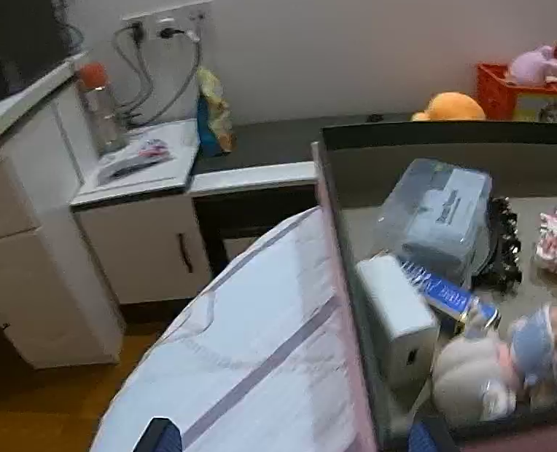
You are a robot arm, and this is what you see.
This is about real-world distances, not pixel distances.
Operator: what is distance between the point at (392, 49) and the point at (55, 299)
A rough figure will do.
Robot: That's roughly 44 inches.
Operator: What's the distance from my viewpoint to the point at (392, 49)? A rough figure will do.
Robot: Its depth is about 46 inches.
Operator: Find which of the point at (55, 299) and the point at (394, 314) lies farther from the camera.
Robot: the point at (55, 299)
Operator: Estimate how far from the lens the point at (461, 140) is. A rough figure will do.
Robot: 12 inches, roughly.
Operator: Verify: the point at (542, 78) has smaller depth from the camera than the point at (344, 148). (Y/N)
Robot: N.
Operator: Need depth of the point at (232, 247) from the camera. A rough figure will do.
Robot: Roughly 44 inches.
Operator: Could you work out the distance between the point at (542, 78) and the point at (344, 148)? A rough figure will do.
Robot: Estimated: 41 inches.
